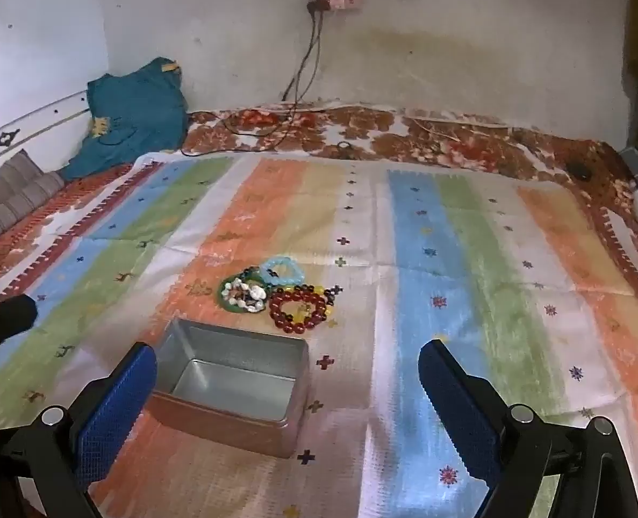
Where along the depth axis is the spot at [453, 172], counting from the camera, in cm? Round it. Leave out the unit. 78
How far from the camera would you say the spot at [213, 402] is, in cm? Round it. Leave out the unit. 30
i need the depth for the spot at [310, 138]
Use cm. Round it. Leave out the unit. 92
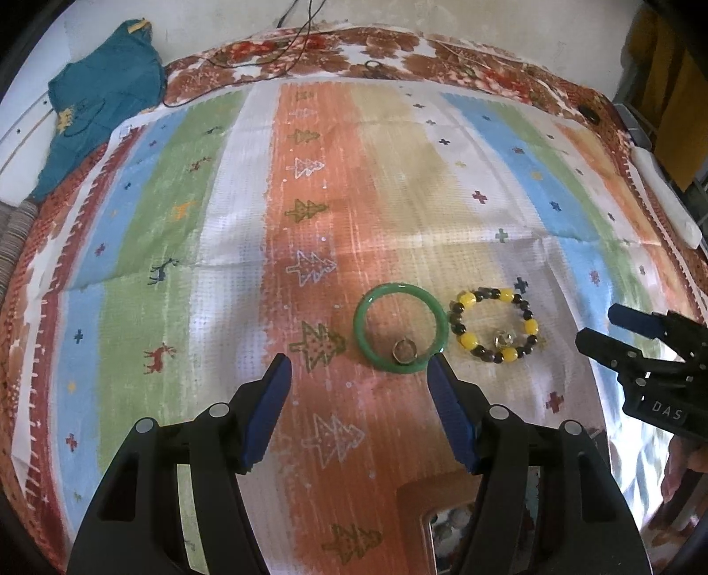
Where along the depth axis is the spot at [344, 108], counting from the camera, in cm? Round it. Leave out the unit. 35
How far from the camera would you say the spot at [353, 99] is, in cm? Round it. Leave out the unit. 37
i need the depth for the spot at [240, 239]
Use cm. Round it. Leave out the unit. 23
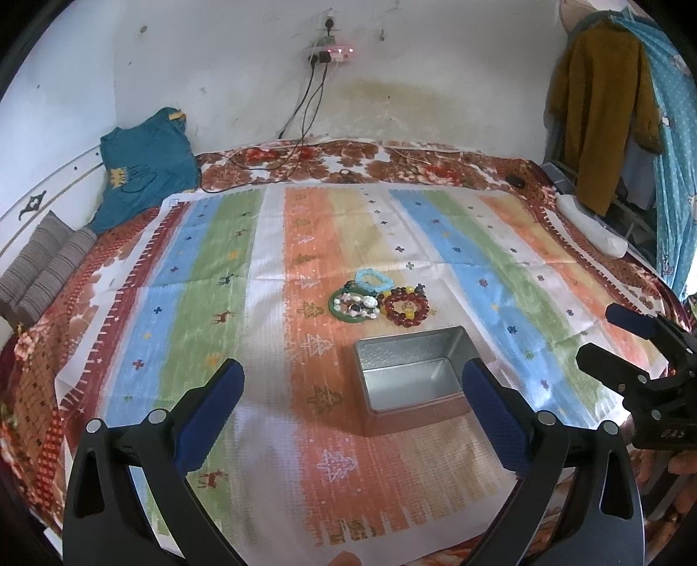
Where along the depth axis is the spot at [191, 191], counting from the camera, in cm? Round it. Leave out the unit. 71
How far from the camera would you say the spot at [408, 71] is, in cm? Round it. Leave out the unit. 80
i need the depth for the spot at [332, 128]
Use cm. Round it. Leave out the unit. 95
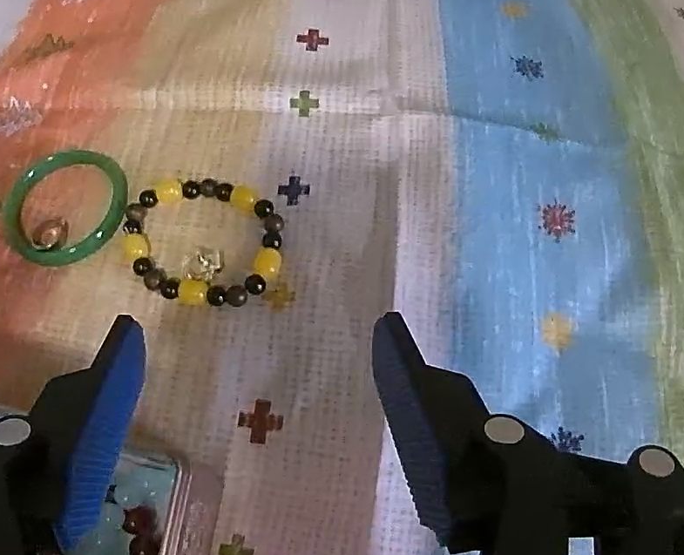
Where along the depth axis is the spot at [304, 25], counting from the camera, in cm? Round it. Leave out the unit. 32
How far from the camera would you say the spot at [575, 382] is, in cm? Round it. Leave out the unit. 24
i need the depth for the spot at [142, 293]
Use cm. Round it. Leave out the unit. 25
